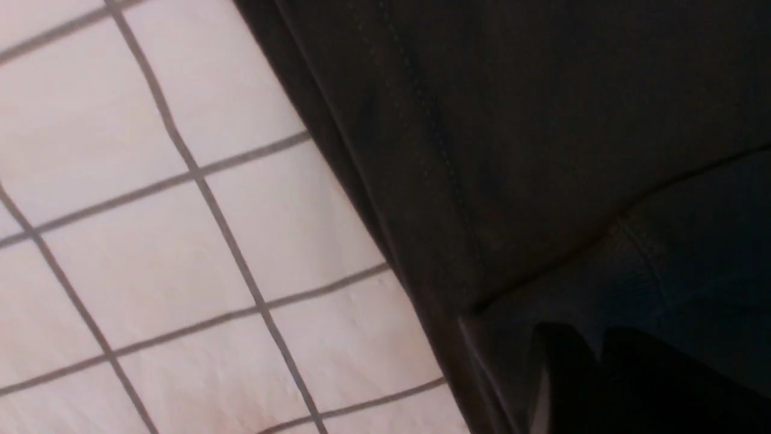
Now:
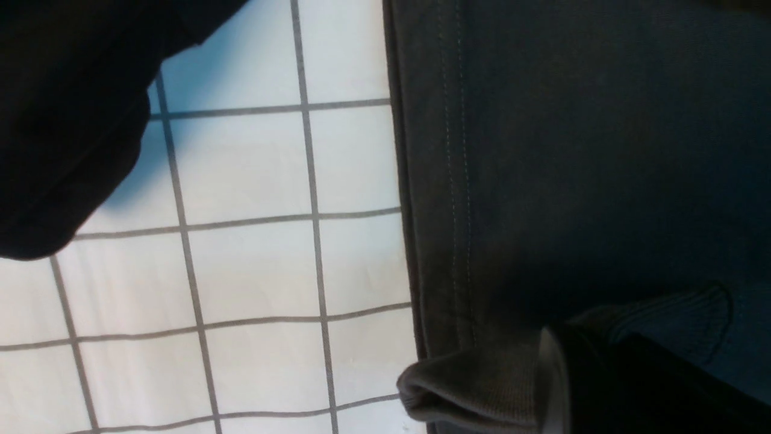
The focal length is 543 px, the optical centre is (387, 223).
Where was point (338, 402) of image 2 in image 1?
out of view
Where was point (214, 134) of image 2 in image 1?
out of view
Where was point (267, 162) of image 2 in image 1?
out of view
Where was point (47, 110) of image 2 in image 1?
out of view
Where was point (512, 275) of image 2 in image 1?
out of view
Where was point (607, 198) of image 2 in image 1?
out of view
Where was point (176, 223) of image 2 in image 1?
out of view
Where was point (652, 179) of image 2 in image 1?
out of view
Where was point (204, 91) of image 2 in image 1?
out of view
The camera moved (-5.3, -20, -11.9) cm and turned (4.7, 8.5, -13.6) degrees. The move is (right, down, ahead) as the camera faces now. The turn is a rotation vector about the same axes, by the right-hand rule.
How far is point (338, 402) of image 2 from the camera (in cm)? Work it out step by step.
Match in image 1: out of view, so can't triangulate
Depth ≈ 22.4 cm
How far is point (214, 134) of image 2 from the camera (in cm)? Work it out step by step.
Match in image 1: out of view, so can't triangulate
Depth ≈ 19.2 cm
